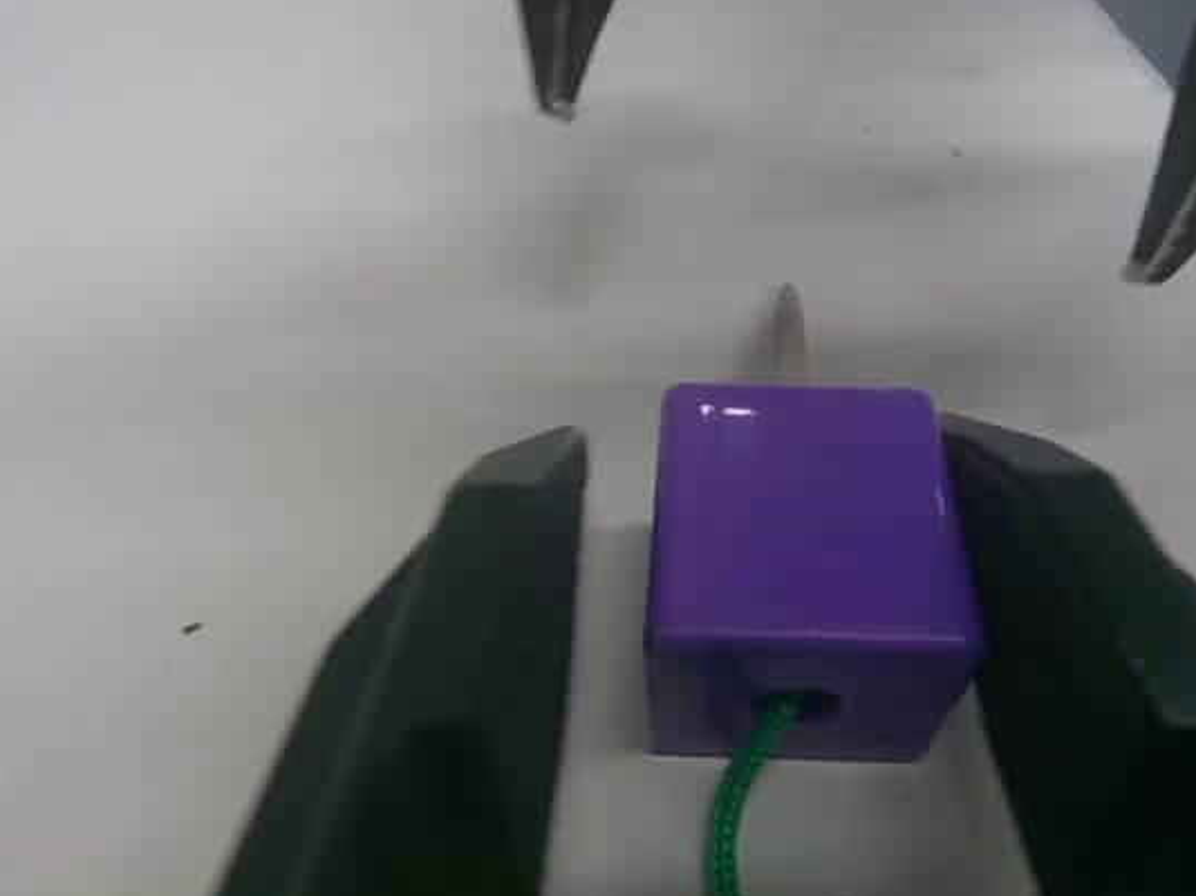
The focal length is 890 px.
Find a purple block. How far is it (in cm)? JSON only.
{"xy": [802, 552], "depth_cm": 7.9}
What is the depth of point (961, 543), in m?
0.081
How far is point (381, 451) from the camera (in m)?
0.119
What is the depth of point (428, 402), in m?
0.125
